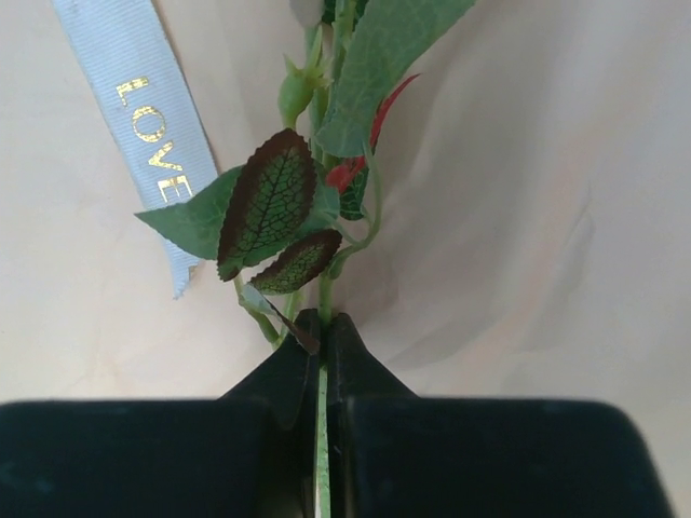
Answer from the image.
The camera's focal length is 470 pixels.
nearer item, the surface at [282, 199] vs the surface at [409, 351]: the surface at [282, 199]
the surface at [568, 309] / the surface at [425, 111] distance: 0.068 m
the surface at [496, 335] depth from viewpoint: 0.138 m
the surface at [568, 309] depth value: 0.132 m
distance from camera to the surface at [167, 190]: 0.131 m
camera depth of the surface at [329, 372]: 0.099 m
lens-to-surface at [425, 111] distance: 0.115 m
